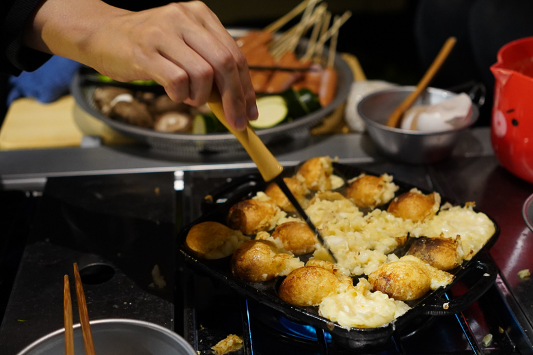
the takoyaki ball at column 408, row 278 tip-to-tip length: 52 mm.
the takoyaki ball at column 408, row 278 depth: 448 mm.
straight-line distance the takoyaki ball at column 408, row 278 to the cast iron pan at column 311, row 313: 64 mm.
